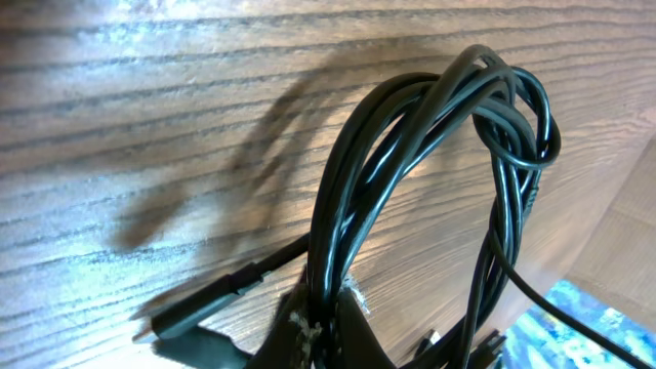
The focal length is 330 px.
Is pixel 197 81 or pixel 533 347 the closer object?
pixel 197 81

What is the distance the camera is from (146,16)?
7.5 cm

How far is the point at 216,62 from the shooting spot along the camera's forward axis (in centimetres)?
8.9

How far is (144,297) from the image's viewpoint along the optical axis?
10.8 cm

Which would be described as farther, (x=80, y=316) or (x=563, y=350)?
(x=563, y=350)

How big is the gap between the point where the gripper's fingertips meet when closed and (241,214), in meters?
0.04

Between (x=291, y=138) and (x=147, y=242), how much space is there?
56 millimetres

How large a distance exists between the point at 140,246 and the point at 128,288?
0.052ft

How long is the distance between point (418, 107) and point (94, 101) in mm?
81

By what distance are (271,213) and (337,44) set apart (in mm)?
64

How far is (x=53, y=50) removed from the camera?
0.07 m

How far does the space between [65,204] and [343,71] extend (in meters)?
0.09

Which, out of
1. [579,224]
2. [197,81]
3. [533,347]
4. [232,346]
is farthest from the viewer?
[533,347]

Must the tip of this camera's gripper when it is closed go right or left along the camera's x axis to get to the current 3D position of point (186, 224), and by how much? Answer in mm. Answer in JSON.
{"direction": "left", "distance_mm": 45}

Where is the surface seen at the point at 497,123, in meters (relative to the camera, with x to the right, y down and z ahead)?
(0.063, -0.023, 0.123)

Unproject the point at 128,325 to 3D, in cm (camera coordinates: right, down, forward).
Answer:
(-6.7, 4.7, 11.0)

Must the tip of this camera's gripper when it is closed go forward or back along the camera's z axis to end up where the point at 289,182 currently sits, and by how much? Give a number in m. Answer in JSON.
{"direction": "forward", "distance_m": 0.029}

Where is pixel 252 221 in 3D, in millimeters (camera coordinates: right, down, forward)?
(-28, 13, 122)

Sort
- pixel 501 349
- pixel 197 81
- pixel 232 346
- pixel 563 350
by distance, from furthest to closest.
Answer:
pixel 563 350, pixel 501 349, pixel 232 346, pixel 197 81

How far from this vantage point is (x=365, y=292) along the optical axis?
0.20 m

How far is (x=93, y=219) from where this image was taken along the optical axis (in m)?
0.09

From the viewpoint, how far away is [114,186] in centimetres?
8.7

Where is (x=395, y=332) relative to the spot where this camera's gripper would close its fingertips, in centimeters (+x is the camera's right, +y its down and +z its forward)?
(5.4, 8.4, 17.0)

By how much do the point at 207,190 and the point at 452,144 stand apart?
0.14 meters

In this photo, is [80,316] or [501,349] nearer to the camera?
[80,316]

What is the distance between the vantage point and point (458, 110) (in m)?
0.10

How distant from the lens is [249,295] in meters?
0.14
